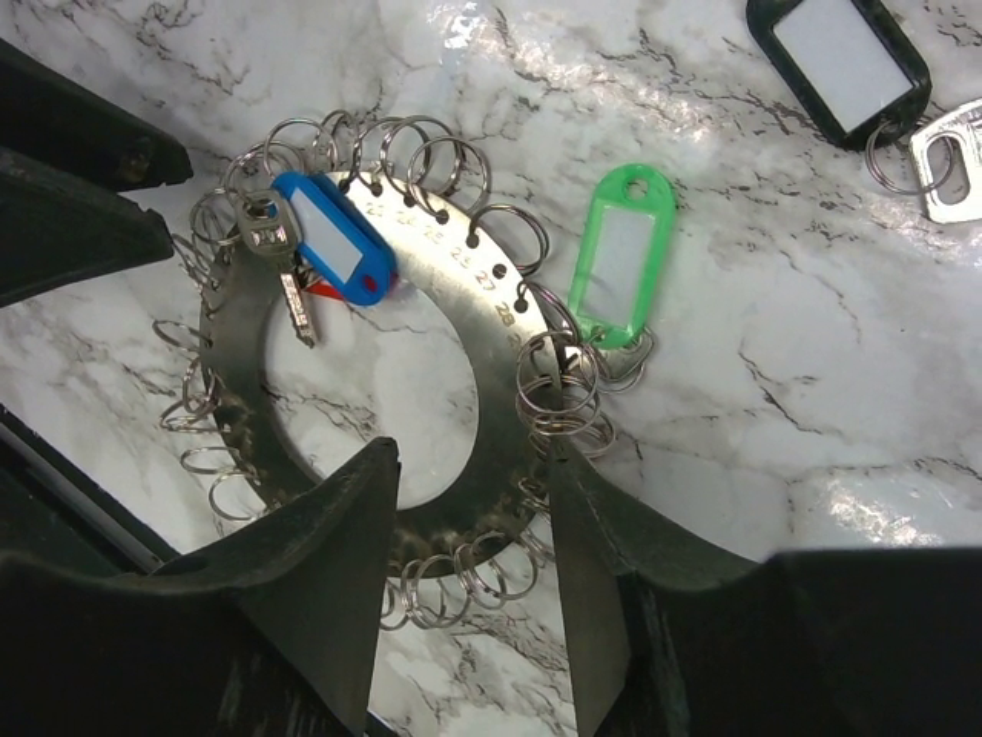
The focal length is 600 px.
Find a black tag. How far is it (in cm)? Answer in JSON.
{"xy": [844, 54], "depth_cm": 13.1}
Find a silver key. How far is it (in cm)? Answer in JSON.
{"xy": [267, 223], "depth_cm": 18.9}
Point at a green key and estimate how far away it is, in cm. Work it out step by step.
Pixel: (632, 208)
Edges: (597, 345), (644, 166)
Size in pixels = √((644 - 597)² + (345 - 166)²) = 185 px
Physical size ≈ 4.9 cm
Distance from the camera = focal length × physical size / size in pixels = 600 × 4.9 / 185 = 15.9 cm
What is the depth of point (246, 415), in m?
0.225
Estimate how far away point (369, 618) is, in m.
0.115
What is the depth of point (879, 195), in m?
0.138
